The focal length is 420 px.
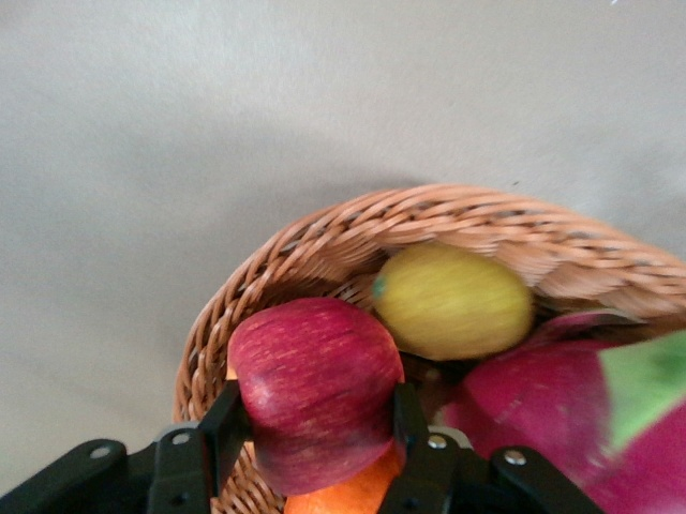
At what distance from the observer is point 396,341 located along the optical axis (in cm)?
17.4

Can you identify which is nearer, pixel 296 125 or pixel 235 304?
pixel 235 304

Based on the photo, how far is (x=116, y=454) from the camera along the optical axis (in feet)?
0.35

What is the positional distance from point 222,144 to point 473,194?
14.6 cm

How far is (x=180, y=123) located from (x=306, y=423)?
0.612ft

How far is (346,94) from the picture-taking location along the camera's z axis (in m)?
0.22

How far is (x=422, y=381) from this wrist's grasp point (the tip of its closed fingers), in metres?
0.06

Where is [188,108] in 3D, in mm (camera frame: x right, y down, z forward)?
(-90, -87, 234)

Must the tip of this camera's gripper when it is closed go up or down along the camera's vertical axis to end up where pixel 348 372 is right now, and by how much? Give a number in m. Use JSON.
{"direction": "up", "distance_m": 0.026}

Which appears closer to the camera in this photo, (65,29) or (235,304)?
(235,304)

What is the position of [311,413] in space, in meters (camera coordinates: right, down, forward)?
(-0.011, 0.048, 0.131)

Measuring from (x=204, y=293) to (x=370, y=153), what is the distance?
0.429 feet

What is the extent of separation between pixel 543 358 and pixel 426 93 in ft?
0.46

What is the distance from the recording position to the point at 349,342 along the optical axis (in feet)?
0.47

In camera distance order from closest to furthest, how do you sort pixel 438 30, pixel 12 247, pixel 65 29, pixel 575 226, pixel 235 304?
1. pixel 575 226
2. pixel 235 304
3. pixel 438 30
4. pixel 65 29
5. pixel 12 247

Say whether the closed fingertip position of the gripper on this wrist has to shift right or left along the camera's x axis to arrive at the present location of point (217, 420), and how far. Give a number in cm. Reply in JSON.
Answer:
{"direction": "left", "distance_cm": 2.9}

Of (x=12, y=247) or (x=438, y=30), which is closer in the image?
(x=438, y=30)

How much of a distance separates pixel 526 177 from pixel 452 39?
3.09 inches

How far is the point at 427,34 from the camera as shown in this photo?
0.21 metres

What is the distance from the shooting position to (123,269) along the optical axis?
0.856 feet

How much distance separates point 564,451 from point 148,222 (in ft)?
0.79

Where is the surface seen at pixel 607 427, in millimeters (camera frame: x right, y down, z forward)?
(80, 51, 126)

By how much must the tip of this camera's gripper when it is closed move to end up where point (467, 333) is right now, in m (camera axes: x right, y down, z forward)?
(0.059, -0.034, 0.001)

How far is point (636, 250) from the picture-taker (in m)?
0.15

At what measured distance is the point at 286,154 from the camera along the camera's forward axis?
23.0 centimetres

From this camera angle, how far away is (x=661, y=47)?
192mm

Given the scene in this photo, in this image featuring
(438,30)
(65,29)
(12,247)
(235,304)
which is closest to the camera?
(235,304)
